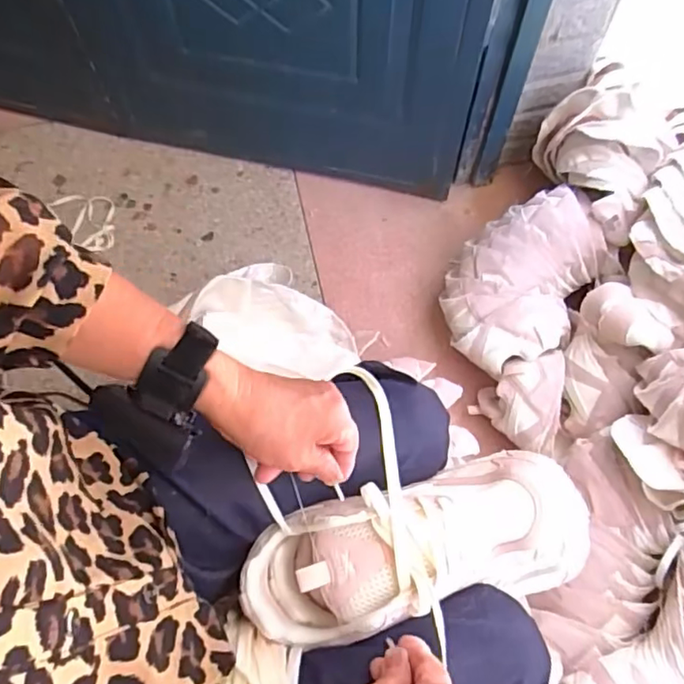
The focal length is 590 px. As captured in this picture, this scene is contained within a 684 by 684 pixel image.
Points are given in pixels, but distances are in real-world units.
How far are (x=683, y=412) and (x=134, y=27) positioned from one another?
0.934 metres

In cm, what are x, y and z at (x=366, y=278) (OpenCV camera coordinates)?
(4.3, -11.2, 103.5)

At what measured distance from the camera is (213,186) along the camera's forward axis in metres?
1.120

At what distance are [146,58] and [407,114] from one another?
0.427m

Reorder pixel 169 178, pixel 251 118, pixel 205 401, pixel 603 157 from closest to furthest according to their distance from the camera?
1. pixel 205 401
2. pixel 603 157
3. pixel 251 118
4. pixel 169 178

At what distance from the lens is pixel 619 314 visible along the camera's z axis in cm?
79.1

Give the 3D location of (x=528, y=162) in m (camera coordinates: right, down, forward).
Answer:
(0.358, -0.346, 1.127)

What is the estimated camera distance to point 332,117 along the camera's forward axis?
983 mm

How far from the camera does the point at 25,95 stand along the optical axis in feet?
3.728

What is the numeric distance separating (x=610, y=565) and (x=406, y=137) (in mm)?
710

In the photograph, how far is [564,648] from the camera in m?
0.682

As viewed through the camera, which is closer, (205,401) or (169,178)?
(205,401)

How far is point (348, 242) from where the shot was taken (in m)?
1.073

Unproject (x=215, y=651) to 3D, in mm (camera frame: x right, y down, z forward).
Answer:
(-77, 188, 356)

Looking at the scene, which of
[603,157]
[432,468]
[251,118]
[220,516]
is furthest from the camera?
[251,118]

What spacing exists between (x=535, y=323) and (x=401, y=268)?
10.87 inches

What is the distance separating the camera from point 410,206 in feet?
3.612

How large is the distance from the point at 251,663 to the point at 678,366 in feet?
2.070

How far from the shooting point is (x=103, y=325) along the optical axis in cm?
32.1

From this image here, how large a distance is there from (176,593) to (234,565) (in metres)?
0.102

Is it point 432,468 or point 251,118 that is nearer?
point 432,468

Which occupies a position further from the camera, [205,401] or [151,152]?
[151,152]

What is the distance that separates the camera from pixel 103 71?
3.264 feet
